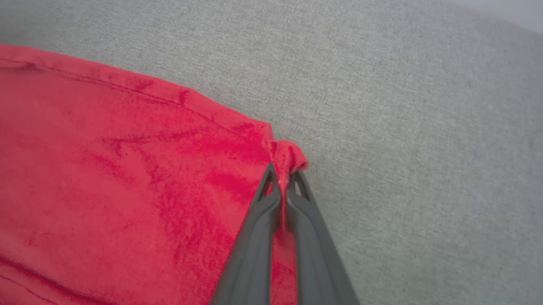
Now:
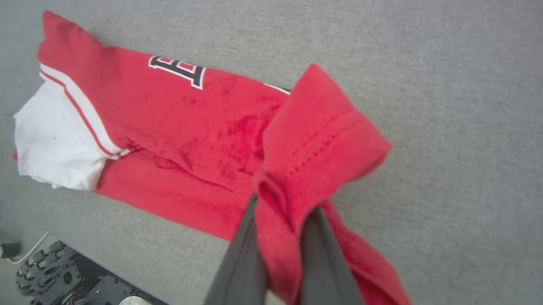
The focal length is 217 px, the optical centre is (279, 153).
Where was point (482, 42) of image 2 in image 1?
[449, 206]
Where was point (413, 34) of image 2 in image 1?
[376, 185]
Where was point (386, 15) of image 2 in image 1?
[347, 153]
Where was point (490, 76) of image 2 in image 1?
[454, 251]
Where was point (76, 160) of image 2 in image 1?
out of view
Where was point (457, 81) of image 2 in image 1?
[418, 255]
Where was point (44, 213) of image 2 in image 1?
out of view
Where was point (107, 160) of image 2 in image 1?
out of view
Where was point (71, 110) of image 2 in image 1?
out of view
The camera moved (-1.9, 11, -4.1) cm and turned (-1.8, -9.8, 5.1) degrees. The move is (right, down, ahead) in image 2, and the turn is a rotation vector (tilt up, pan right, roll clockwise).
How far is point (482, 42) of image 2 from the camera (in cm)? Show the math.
Match in image 1: (449, 206)
Lens distortion: too large to triangulate
Depth by eye ≈ 16.7 cm
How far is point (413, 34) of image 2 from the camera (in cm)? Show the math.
Match in image 1: (376, 185)
Lens distortion: small
Without the rotation = (376, 185) rotated by (1.8, 9.8, -5.1) degrees = (427, 170)
Shift in y = 170 − 34 = 136 px
Pixels from centre = 170 − 153 = 17 px
Depth = (focal length × move down − pixels from centre × move ahead) / shift = (217 × 11 − 17 × (-4.1)) / 136 = (2387 − (-69.7)) / 136 = 2456.7 / 136 = 18.1 cm
